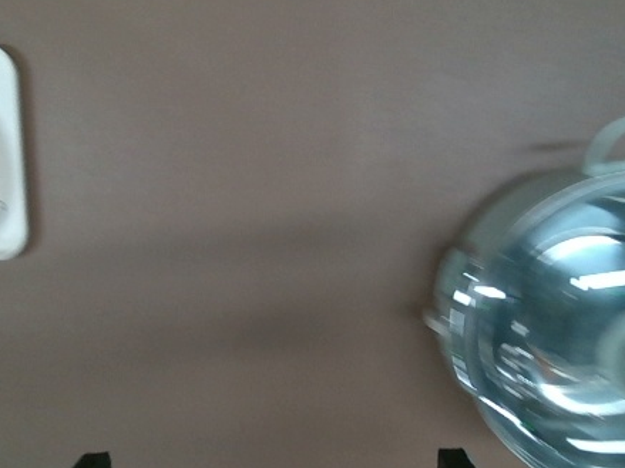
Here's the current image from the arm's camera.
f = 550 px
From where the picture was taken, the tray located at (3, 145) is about 56 centimeters away.
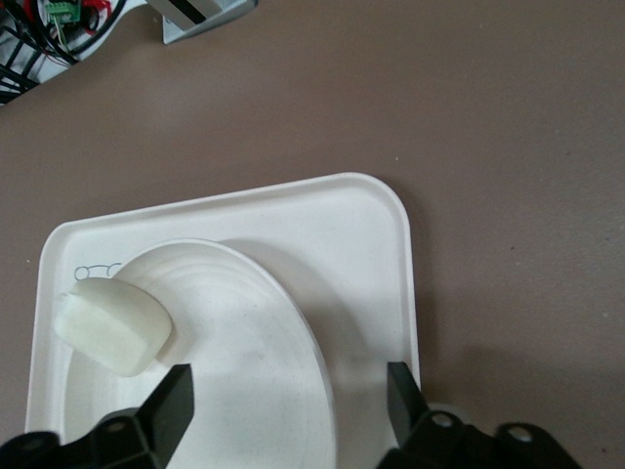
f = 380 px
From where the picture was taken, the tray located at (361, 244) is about 20 centimeters away.
